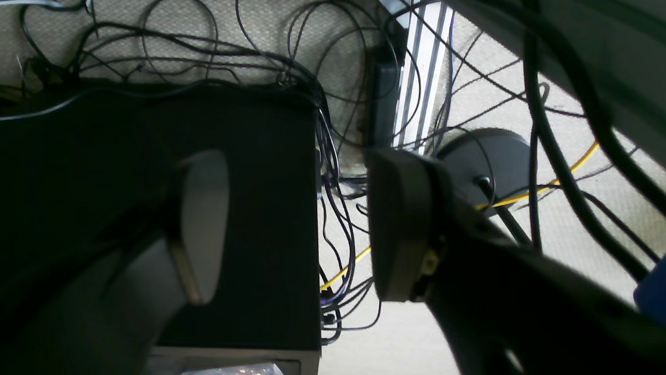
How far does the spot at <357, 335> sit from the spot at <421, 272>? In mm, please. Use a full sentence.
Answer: Measured point to point, the spot at <421, 272> and the spot at <357, 335> are 1109mm apart.
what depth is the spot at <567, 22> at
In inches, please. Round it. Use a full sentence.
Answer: The spot at <567, 22> lies at roughly 9in from the camera.
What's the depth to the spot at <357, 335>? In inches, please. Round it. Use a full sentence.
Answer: From the lens, the spot at <357, 335> is about 44in away.
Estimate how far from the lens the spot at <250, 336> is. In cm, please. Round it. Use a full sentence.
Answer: The depth of the spot at <250, 336> is 26cm.
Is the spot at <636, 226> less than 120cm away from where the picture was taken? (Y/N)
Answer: Y
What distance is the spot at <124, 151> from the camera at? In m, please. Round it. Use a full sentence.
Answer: The depth of the spot at <124, 151> is 0.44m.
